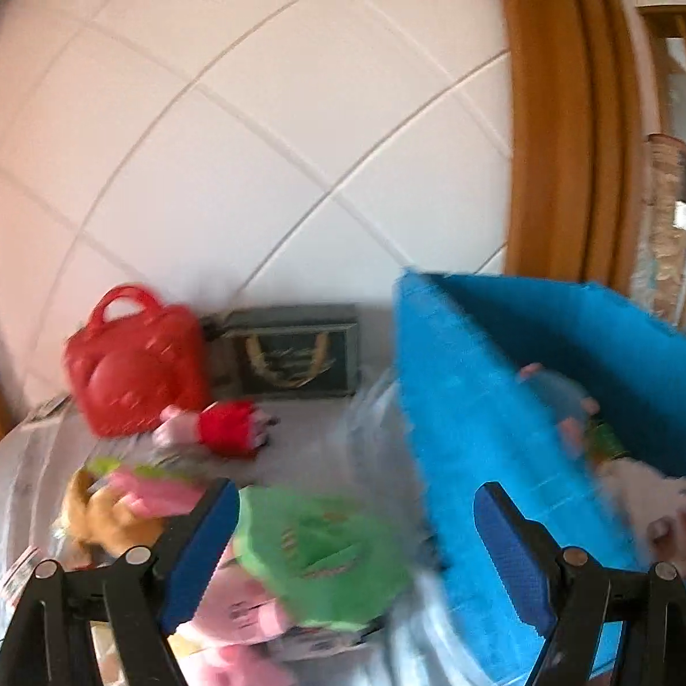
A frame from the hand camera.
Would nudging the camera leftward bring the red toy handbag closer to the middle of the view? yes
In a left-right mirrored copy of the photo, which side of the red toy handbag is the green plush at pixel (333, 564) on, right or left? left
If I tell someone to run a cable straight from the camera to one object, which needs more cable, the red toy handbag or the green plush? the red toy handbag
